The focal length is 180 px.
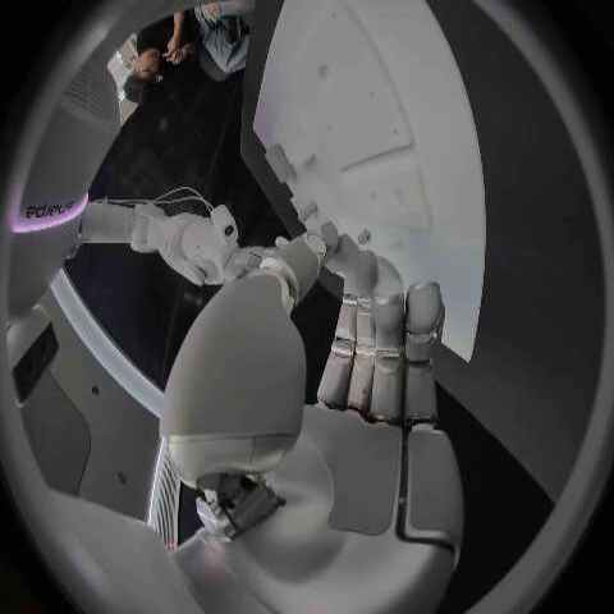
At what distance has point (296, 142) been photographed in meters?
0.22

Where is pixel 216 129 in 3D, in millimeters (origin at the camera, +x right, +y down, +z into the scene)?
(-679, -1057, 921)

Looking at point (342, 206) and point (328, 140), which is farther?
point (342, 206)

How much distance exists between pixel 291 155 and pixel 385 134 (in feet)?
0.65

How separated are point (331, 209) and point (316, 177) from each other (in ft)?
0.17

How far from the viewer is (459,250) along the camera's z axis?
0.385ft

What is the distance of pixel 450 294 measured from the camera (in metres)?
0.16

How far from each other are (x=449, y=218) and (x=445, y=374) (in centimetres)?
27.9

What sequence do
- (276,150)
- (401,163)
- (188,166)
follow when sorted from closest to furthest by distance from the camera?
(401,163) → (276,150) → (188,166)

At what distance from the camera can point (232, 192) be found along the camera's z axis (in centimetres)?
113.3

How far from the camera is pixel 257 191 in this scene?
120.0cm

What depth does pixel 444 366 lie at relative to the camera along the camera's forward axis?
0.26 metres

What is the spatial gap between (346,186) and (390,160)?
0.283ft

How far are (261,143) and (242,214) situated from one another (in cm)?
98.4

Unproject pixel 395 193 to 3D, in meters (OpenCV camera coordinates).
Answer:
(0.084, -0.088, 0.142)

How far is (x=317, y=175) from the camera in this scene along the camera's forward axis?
0.25m

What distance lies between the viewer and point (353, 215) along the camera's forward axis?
0.24 m

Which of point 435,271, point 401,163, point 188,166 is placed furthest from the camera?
point 188,166

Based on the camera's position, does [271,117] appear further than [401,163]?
Yes

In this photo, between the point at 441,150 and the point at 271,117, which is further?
the point at 271,117

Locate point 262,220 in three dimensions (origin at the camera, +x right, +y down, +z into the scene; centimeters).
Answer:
(-36.1, -55.4, 128.6)

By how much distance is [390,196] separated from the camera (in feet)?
0.49

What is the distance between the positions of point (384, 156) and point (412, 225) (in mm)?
60
